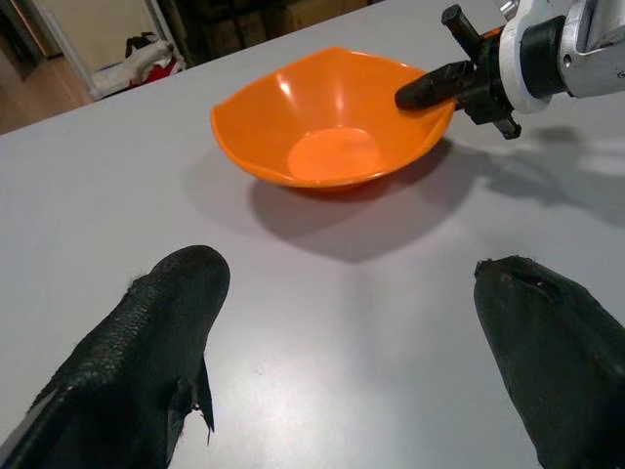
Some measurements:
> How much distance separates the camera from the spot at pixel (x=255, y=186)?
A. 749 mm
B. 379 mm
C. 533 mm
B
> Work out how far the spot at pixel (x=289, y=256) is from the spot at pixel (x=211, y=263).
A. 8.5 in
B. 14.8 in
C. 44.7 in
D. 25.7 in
A
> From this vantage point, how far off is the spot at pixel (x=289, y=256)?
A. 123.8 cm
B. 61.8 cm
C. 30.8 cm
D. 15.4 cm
C
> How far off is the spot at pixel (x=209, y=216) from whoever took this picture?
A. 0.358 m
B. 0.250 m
A
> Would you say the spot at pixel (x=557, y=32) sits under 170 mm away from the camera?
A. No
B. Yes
A
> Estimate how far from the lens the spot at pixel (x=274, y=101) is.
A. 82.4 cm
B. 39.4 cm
B
